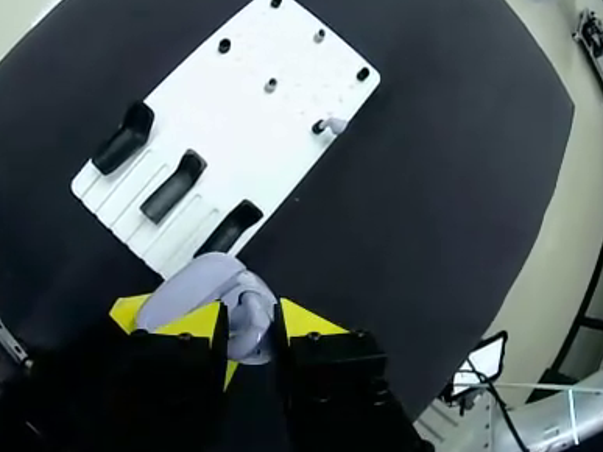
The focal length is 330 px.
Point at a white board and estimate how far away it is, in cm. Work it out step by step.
Position in the image: (254, 137)
Opposite edges: (165, 77), (288, 192)
Apparent size = sqrt((288 - 165)**2 + (192 - 77)**2) = 168 px
Actual size ~ 15.9 cm
Depth = focal length * actual size / apparent size = 330 * 15.9 / 168 = 31.2 cm
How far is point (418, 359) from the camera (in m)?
0.313
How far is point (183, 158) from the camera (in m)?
0.258
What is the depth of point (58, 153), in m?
0.276
